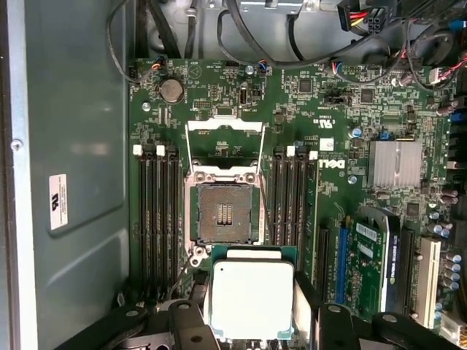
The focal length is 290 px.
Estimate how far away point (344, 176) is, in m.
0.276
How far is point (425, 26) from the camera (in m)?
0.252
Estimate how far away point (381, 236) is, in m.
0.211
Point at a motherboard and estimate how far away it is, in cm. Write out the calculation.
Position in the image: (236, 162)
Edges: (129, 182), (455, 202)
Apparent size = √((455 - 129)² + (202 - 182)²) = 327 px
Physical size ≈ 31.0 cm
Depth = focal length × physical size / apparent size = 290 × 31.0 / 327 = 27.5 cm
